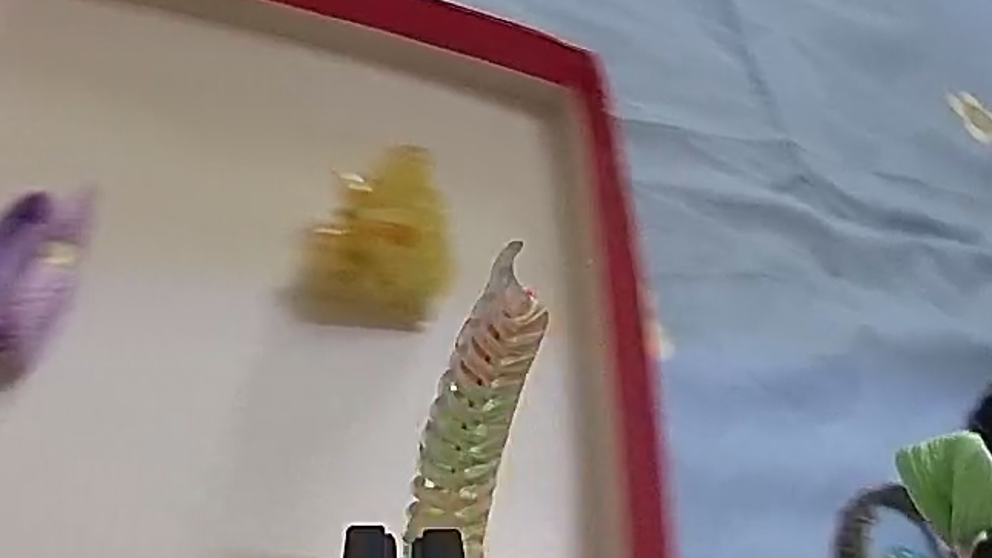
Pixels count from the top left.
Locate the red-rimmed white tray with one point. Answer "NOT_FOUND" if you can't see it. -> (615, 228)
